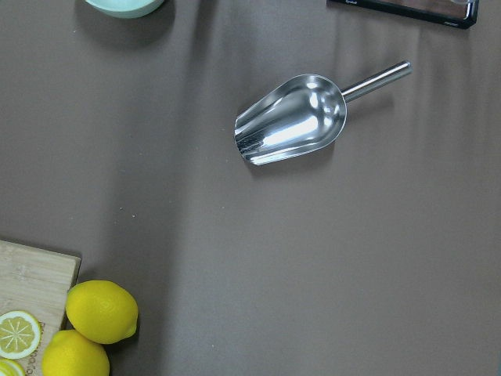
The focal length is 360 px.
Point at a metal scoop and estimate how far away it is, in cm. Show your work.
Position in the image: (300, 117)
Edges: (304, 74), (340, 132)
Apparent span = √((340 - 304)² + (132 - 74)²) = 68 px
Real span ≈ 8.7 cm
Distance = focal length · real span / apparent span = 360 · 8.7 / 68 = 46.1 cm
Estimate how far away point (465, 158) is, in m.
0.514
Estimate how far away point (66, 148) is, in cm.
48.0
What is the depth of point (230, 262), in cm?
48.5
